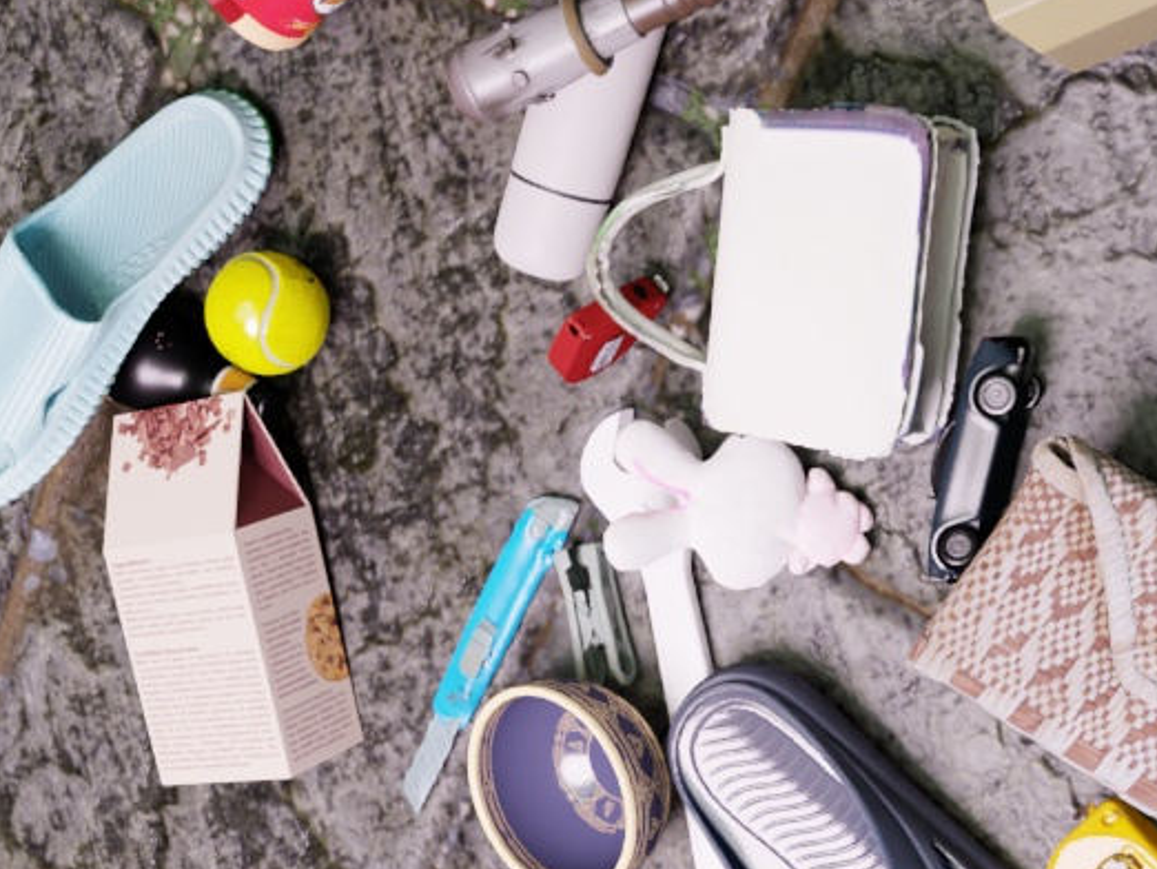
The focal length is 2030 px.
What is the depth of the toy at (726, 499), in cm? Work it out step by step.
Edge pixels: (584, 480), (869, 543)
True span ≈ 13.9 cm
Apparent span = √((869 − 584)² + (543 − 480)²) = 292 px
Distance from the camera = focal length × true span ÷ apparent span = 2030 × 13.9 ÷ 292 = 96.6 cm
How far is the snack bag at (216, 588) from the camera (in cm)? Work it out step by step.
Edge pixels: (176, 404), (268, 781)
True span ≈ 21.6 cm
Apparent span = √((268 − 176)² + (781 − 404)²) = 388 px
Distance from the camera = focal length × true span ÷ apparent span = 2030 × 21.6 ÷ 388 = 113.0 cm
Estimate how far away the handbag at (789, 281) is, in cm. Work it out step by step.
Edge pixels: (587, 267), (967, 267)
True span ≈ 17.3 cm
Apparent span = 967 − 587 = 380 px
Distance from the camera = focal length × true span ÷ apparent span = 2030 × 17.3 ÷ 380 = 92.4 cm
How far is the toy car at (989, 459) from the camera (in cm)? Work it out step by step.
Edge pixels: (1018, 336), (941, 581)
True span ≈ 11.4 cm
Apparent span = √((1018 − 941)² + (581 − 336)²) = 257 px
Distance from the camera = focal length × true span ÷ apparent span = 2030 × 11.4 ÷ 257 = 90.0 cm
